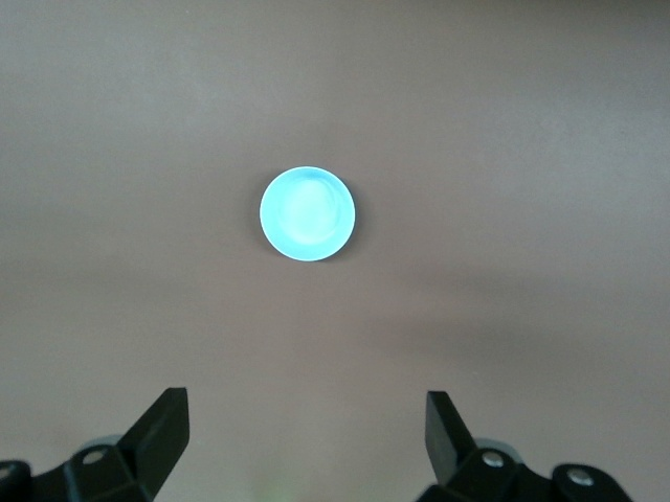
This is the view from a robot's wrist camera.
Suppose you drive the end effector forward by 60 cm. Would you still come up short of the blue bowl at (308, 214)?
No.

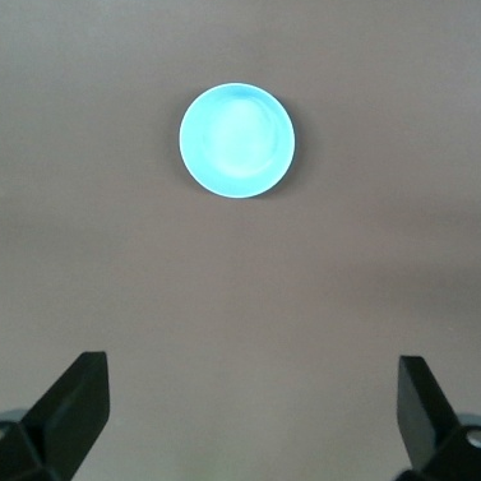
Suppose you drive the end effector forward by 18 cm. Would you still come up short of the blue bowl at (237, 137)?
Yes.

